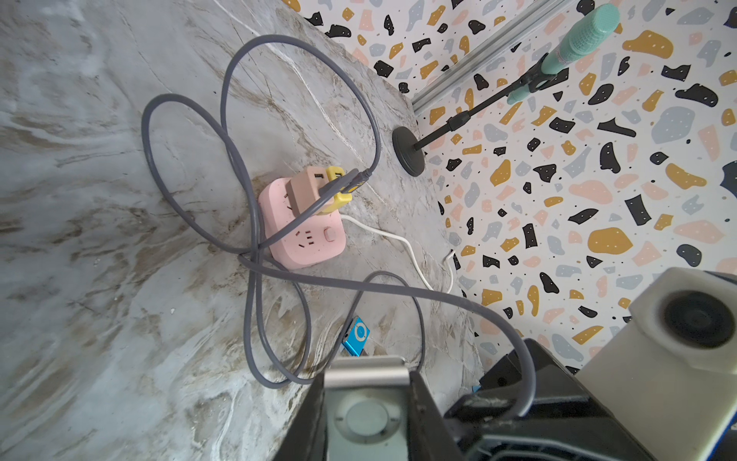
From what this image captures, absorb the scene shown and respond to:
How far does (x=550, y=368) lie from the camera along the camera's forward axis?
14.0 centimetres

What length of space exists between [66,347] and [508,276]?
70.5cm

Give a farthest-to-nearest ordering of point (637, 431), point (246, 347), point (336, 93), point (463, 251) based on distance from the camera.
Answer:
point (463, 251) > point (336, 93) > point (246, 347) > point (637, 431)

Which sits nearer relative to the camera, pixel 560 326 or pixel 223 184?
pixel 223 184

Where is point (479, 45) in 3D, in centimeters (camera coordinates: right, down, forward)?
(28.5, -44.7, 63.7)

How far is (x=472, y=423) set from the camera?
101mm

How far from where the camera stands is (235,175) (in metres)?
0.28

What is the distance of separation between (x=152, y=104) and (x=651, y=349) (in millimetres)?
389

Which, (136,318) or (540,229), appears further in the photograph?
(540,229)

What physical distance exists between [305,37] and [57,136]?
37.9 cm

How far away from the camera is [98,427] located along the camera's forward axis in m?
0.17

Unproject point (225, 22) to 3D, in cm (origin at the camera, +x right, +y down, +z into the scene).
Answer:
(-17.5, -25.7, 32.7)

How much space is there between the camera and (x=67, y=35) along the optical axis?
0.681 ft

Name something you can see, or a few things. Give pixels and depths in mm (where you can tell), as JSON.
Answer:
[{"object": "marble table", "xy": [100, 239], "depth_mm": 190}, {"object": "pink power strip", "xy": [309, 244], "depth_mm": 293}, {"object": "yellow USB charger", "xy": [339, 202]}]

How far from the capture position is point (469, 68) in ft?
2.16

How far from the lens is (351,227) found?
0.40 meters

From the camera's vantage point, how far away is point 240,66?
32.5 centimetres

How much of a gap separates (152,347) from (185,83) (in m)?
0.24
